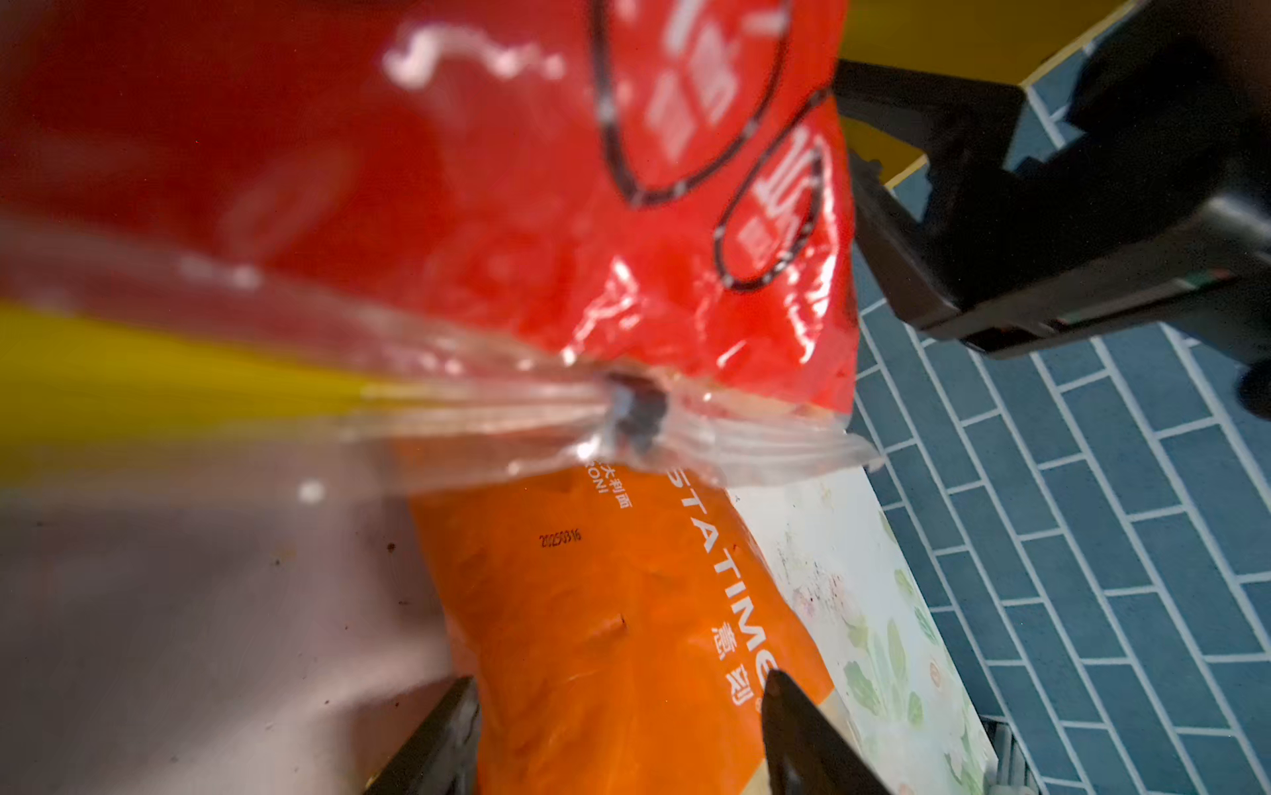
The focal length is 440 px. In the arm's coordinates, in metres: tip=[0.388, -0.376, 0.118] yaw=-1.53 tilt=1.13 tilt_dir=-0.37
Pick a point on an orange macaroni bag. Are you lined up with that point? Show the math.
Orange macaroni bag: at (624, 627)
Going straight down, the gripper lands at: (495, 698)
Gap right in the image ≈ 0.041 m
Gap up in the image ≈ 0.020 m
Image right, in the arm's axes = (cos(yaw), sin(yaw)) = (cos(-1.53), sin(-1.53)) = (0.041, -0.999)
Image up, in the arm's axes = (-sin(yaw), cos(yaw)) = (0.999, 0.041)
Move = gap right · image right + gap up · image up = 0.041 · (0.041, -0.999) + 0.020 · (0.999, 0.041) = (0.022, -0.040) m
Target = tip + move = (0.388, -0.376) + (0.022, -0.040) = (0.410, -0.416) m
Length of the move = √(0.022² + (-0.040)²) = 0.046 m
Lined up (within 0.02 m)? 0.046 ≥ 0.02, so no
